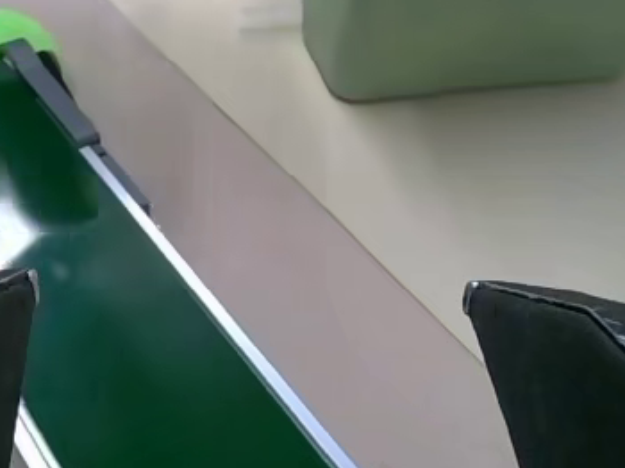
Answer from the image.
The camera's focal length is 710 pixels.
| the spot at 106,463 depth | 0.223 m |
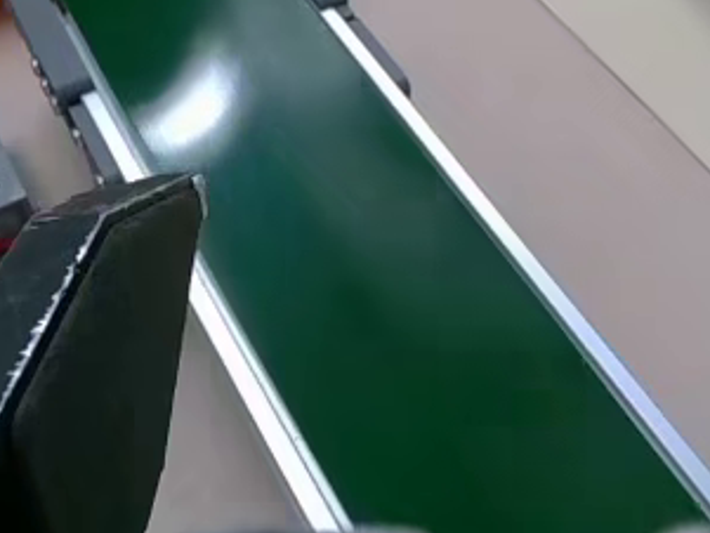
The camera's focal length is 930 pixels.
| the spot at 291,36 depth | 0.332 m |
